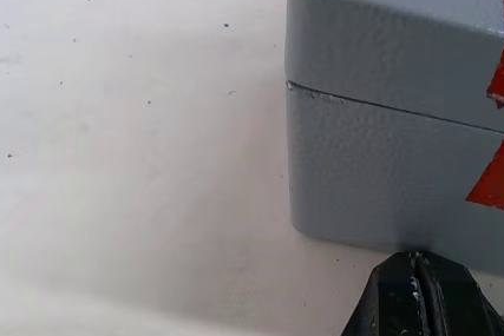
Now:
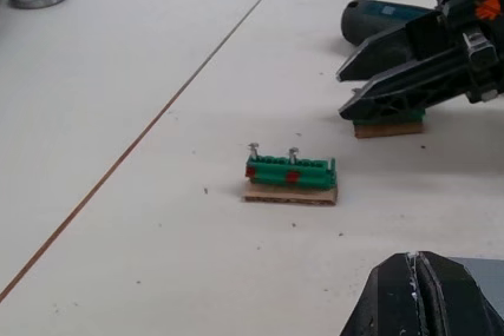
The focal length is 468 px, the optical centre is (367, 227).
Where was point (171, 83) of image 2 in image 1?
out of view
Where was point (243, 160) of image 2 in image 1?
out of view
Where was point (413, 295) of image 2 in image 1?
on the gripper
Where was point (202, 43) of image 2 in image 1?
out of view
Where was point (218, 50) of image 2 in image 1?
out of view
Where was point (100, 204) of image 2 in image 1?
out of view
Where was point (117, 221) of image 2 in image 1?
out of view
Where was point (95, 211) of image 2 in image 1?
out of view
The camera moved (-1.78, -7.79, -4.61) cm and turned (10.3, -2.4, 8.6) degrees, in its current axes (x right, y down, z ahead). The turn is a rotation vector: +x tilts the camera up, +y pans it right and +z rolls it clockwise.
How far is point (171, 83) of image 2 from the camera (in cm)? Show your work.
Same point in image 1: out of view, so can't triangulate
Depth by eye ≈ 33.3 cm
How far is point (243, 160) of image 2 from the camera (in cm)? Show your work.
Same point in image 1: out of view, so can't triangulate
Depth by eye ≈ 27.1 cm
